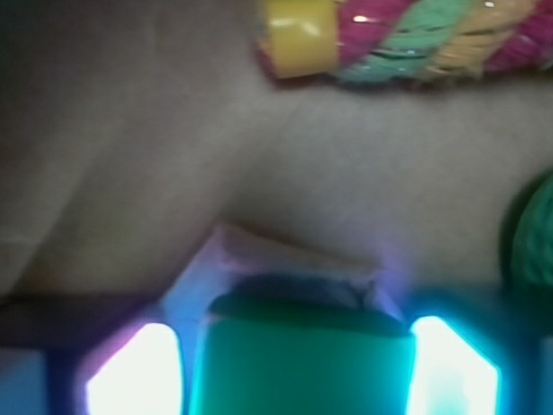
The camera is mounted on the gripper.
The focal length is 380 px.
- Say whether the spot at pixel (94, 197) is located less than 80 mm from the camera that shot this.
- yep
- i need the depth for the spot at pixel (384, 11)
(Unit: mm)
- Close to 54 mm.
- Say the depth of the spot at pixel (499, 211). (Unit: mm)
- That's 65 mm.
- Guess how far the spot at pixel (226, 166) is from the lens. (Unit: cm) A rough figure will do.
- It's roughly 6 cm from the lens.
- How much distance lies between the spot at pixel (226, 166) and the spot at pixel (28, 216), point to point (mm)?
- roughly 37 mm
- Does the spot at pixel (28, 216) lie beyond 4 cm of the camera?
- yep
